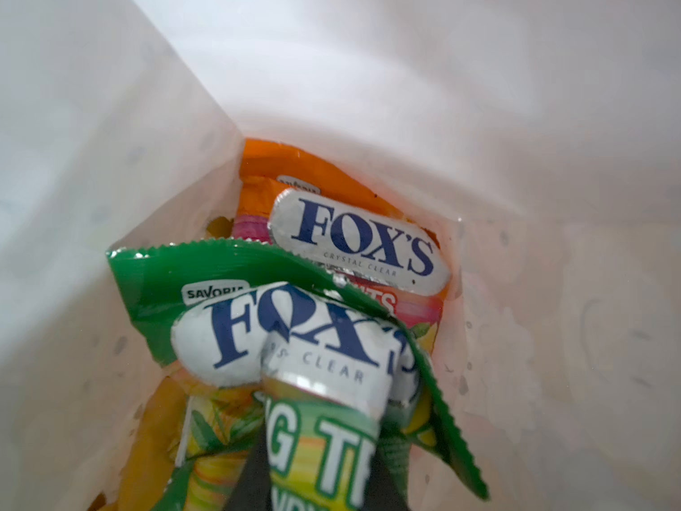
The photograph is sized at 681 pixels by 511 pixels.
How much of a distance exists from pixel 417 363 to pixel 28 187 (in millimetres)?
93

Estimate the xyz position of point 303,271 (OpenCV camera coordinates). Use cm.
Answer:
(-1.2, 0.5, 9.4)

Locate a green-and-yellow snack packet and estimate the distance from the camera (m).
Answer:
[316, 440], 0.064 m

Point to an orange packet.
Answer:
(316, 179)

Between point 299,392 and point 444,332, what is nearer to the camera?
point 299,392

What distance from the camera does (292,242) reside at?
148 millimetres

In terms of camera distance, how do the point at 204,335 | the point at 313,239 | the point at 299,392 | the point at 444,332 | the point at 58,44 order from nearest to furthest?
the point at 58,44 → the point at 299,392 → the point at 204,335 → the point at 313,239 → the point at 444,332

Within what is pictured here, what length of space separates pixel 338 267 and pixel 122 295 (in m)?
0.091

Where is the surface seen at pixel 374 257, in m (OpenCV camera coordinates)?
(0.016, 0.000, 0.153)

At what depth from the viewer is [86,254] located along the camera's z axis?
0.072 metres

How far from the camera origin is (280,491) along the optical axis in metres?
0.060

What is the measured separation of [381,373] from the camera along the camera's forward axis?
0.072m

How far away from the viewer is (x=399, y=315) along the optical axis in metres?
0.159

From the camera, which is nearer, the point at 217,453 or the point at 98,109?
the point at 98,109

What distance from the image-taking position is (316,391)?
68 mm

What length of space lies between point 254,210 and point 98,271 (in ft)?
0.248

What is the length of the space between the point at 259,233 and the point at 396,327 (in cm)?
8.8

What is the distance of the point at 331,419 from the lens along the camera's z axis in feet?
0.215

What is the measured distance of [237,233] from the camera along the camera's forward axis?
5.78 inches
